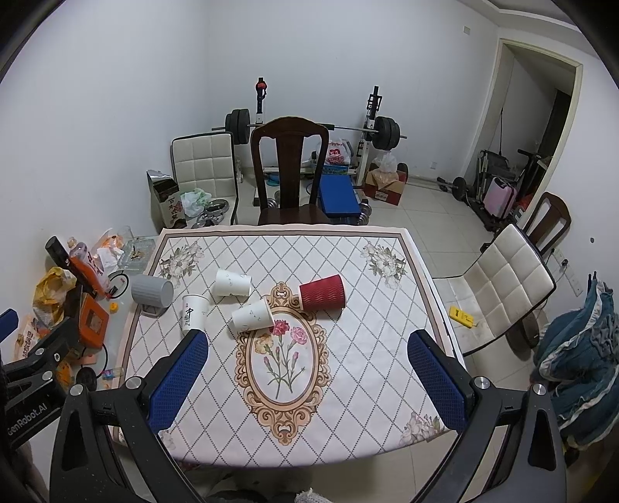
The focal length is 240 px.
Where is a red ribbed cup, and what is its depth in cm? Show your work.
Location: (321, 294)
Edges: (300, 297), (344, 290)
Size in the image = √((344 − 300)² + (297 − 290)²) = 45 px
Physical size ≈ 10.6 cm
Depth = focal length × physical size / size in the image = 240 × 10.6 / 45 = 56.5 cm
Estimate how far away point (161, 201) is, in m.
1.017
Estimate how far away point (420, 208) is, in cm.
227.7
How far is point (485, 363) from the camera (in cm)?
113.2
